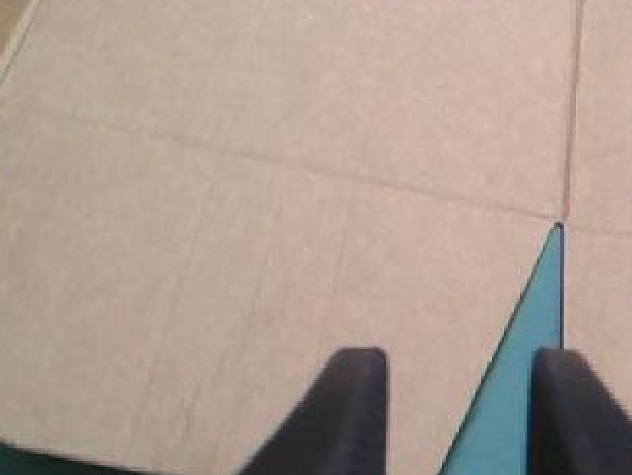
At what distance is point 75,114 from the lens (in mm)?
343

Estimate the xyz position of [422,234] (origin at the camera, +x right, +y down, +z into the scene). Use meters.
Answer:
(0.033, -0.001, 0.318)

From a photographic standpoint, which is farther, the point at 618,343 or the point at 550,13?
the point at 550,13

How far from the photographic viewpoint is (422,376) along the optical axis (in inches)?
11.64

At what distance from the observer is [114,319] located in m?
0.306

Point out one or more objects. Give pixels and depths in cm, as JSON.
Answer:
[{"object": "lid panels", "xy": [306, 75], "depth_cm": 34.9}]

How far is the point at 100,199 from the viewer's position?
0.327 meters

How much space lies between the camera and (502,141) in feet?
1.098

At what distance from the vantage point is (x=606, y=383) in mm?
293

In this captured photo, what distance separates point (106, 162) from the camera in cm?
33.3

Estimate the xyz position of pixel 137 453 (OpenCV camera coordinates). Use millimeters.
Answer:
(-47, 57, 287)

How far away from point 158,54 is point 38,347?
109 mm

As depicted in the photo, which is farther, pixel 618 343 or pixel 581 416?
pixel 618 343

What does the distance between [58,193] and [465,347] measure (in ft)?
0.439

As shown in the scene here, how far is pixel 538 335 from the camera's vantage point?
30.3 centimetres

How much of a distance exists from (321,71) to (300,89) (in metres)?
0.011

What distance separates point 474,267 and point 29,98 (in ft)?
0.511

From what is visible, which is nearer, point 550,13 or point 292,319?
point 292,319
